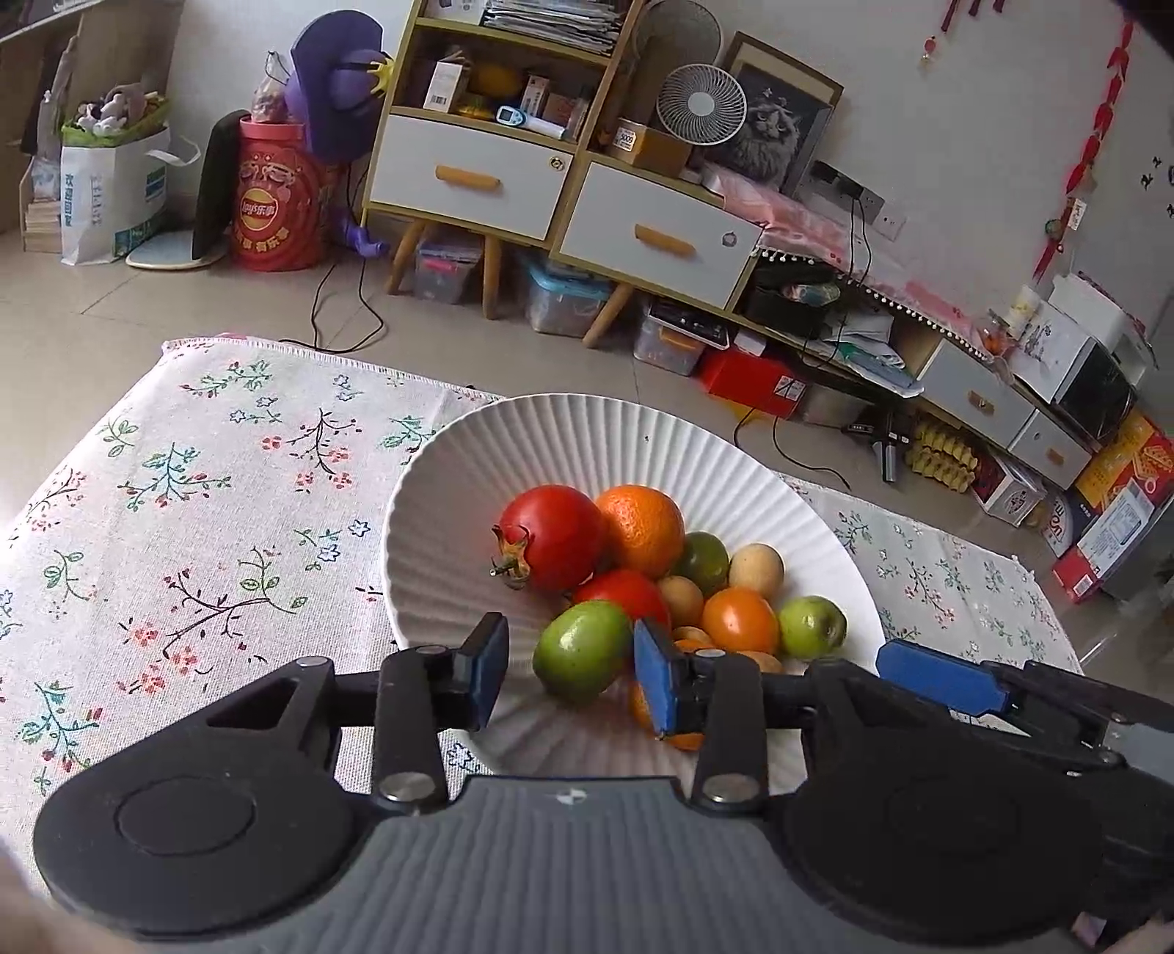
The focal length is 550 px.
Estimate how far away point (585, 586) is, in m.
0.188
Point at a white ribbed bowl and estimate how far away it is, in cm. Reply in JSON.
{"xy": [585, 442], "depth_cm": 24.9}
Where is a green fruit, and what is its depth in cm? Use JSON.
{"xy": [585, 647], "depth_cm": 15.4}
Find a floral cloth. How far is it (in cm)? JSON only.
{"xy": [202, 544], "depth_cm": 17.9}
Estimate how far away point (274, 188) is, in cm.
85.0
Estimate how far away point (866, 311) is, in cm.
103.9
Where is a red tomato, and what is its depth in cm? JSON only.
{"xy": [552, 531], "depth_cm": 18.3}
